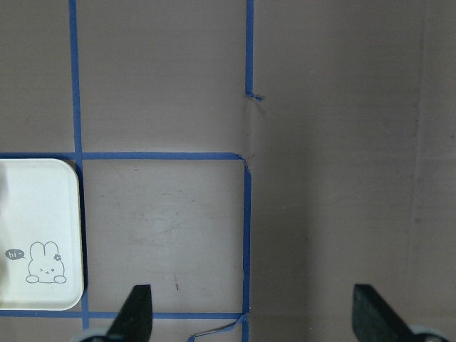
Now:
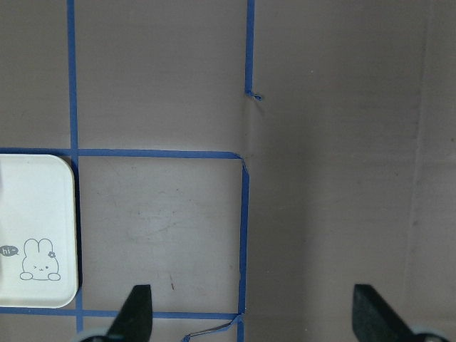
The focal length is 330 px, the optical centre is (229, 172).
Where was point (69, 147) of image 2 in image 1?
[73, 150]
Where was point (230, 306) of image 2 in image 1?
[234, 305]
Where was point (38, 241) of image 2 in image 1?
[43, 244]
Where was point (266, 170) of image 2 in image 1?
[267, 170]
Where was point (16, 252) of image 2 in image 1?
[22, 255]
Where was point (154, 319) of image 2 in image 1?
[158, 320]
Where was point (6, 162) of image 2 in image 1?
[12, 167]
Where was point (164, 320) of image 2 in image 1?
[169, 321]
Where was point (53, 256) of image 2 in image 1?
[59, 258]
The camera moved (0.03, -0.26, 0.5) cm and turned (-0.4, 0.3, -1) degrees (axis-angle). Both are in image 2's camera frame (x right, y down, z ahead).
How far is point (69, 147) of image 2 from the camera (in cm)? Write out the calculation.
Match in image 1: (73, 150)
Lens distortion: small
With the camera's turn undone = (73, 150) rotated by (0.4, -0.3, 1) degrees = (71, 145)
Parallax in x = 71 - 69 = 2 px, too small to triangulate
Depth ~ 46.1 cm
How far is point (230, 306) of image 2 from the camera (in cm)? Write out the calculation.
Match in image 1: (234, 305)
Lens distortion: small
With the camera's turn undone = (234, 305) rotated by (0.4, -0.3, 1) degrees = (230, 302)
Parallax in y = 302 - 306 = -4 px, too small to triangulate
Depth ~ 48.8 cm
